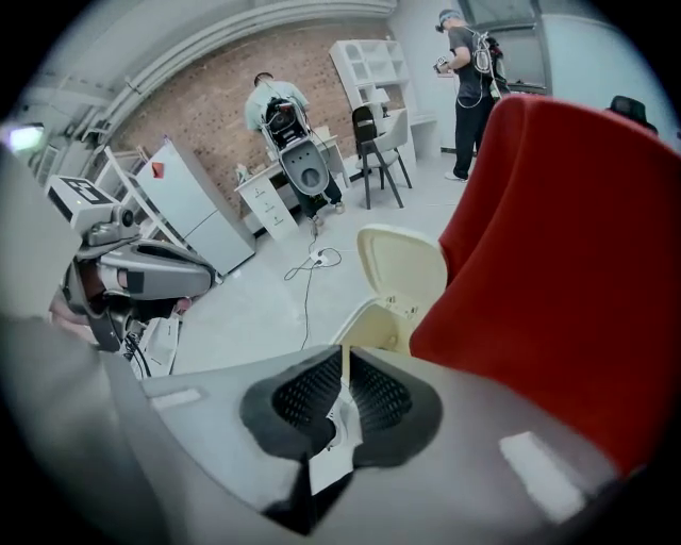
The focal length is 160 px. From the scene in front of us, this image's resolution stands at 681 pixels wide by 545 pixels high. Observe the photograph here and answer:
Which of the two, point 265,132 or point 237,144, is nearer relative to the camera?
point 265,132

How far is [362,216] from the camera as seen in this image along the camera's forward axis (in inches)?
59.94

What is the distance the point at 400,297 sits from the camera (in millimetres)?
394

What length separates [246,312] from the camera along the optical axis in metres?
1.216

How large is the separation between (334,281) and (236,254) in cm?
133.6

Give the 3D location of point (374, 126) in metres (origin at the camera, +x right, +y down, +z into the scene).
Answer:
(0.374, -1.732, 1.568)

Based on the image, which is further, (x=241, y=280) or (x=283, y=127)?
(x=241, y=280)

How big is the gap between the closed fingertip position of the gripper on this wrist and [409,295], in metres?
0.309

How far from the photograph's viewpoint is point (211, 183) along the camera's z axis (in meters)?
1.459

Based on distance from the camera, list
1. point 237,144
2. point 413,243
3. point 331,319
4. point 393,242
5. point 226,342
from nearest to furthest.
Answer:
point 413,243 → point 393,242 → point 331,319 → point 226,342 → point 237,144

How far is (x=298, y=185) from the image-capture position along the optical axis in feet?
4.049

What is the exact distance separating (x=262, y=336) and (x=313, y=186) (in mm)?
1246

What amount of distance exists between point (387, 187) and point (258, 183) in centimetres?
144.3

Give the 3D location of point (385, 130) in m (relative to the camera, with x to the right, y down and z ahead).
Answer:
(0.497, -1.619, 1.517)

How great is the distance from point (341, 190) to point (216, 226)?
1.520 metres

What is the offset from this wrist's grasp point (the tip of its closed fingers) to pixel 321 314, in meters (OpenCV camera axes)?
(-0.124, 0.230, 0.854)

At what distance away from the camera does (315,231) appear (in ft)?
5.084

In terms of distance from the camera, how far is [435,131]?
1739mm

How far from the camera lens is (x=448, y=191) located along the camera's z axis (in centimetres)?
134.7

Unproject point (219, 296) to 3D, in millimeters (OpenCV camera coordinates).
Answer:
(-1382, 314, 1534)

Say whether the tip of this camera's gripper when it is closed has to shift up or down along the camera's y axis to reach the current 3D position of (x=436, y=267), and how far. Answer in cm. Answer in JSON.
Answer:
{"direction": "up", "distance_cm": 5.4}

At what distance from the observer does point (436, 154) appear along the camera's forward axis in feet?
6.597

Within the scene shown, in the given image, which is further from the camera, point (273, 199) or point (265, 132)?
point (273, 199)

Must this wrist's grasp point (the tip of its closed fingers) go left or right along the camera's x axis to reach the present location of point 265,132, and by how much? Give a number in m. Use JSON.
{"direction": "left", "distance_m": 0.593}

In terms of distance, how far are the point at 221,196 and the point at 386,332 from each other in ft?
7.579

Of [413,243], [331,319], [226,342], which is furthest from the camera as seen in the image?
[226,342]

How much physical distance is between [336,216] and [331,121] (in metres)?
1.426
